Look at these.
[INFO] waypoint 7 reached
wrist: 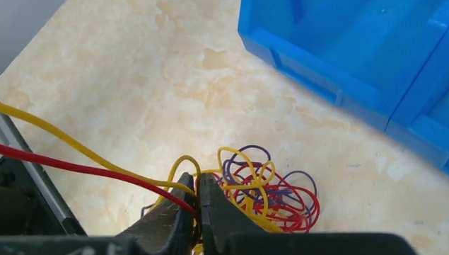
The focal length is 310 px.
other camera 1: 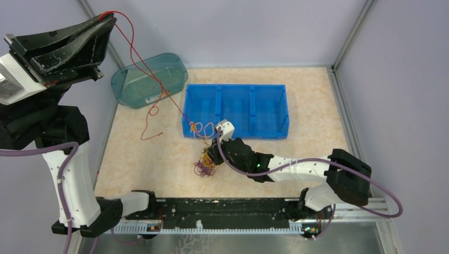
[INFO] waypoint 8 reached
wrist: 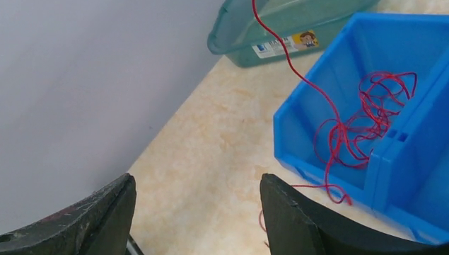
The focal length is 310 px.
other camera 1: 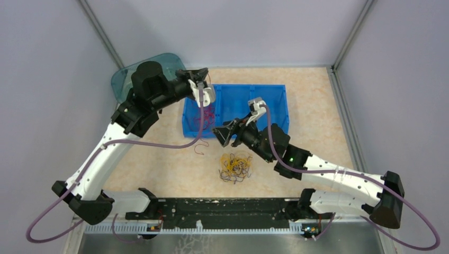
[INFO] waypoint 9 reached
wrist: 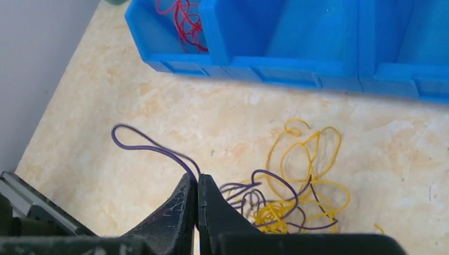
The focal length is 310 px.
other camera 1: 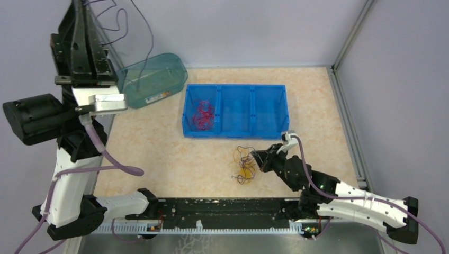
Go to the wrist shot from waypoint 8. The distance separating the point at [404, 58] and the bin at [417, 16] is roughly 0.069m.
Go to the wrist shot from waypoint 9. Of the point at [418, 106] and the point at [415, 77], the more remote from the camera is the point at [418, 106].
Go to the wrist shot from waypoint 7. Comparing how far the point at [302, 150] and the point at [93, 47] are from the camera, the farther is the point at [93, 47].
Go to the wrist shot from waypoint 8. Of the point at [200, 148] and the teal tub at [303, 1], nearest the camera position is the point at [200, 148].
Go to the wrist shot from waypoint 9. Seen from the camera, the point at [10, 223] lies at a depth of 0.412m.
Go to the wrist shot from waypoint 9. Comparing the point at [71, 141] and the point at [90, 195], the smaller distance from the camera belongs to the point at [90, 195].
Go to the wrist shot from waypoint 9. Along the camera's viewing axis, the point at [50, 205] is 0.530m out.
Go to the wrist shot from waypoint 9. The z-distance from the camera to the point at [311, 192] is 0.304m.
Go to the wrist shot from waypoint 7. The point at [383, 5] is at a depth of 0.311m.
